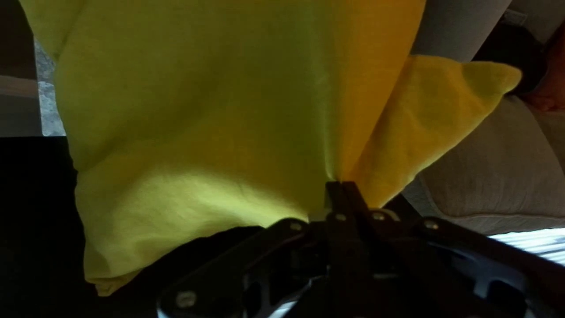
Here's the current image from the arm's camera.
Distance to the point at (442, 170) exceeds distance to the point at (405, 147) by how much?
539 mm.
Guess how far the pillow near (212, 128) is from the lens.
202 mm.
What's the camera depth reading for the point at (312, 196)?
189 mm.
How far off is the point at (459, 14) from whoever took this picture?
562 mm.
The point at (295, 233) is how far from the camera?
115 mm.
how far away is the point at (451, 240) from the camera in this shot
111 mm.
